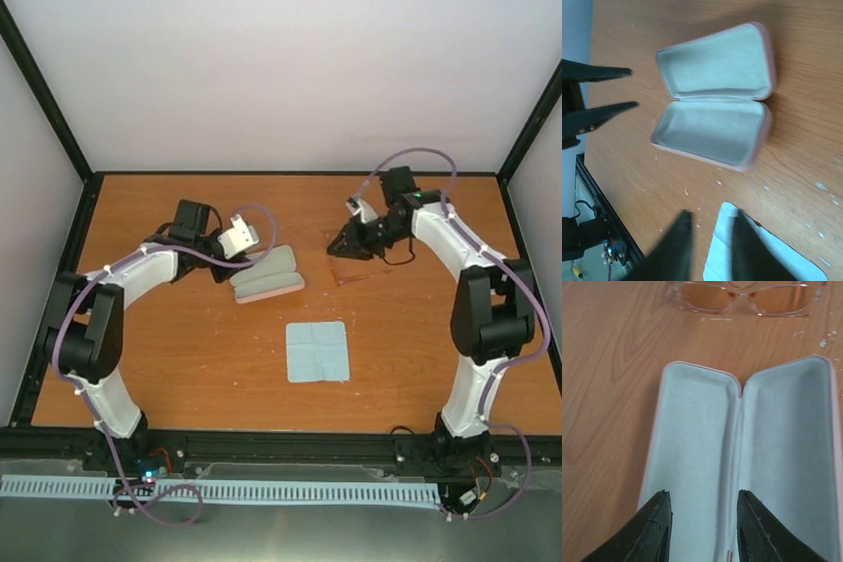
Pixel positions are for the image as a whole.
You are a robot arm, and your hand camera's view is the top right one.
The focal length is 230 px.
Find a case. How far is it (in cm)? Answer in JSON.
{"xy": [715, 96], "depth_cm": 26.4}
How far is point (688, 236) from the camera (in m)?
0.07
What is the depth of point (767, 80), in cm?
21.1
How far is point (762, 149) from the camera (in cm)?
24.1
